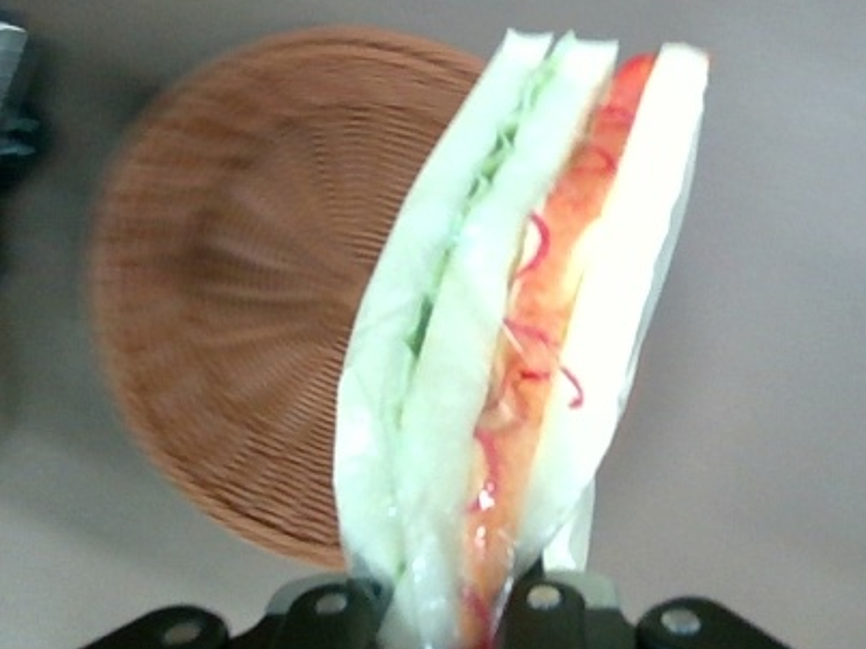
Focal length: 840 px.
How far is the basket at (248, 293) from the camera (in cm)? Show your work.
Actual span ≈ 26.6 cm
Opposite edges: (188, 497), (319, 29)
Span in the image = √((319 − 188)² + (497 − 29)²) = 486 px
Distance from the camera = focal length × actual span / span in the image = 840 × 26.6 / 486 = 46.0 cm
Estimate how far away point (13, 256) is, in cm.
50.3
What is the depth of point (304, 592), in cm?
11.7
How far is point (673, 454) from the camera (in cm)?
49.7
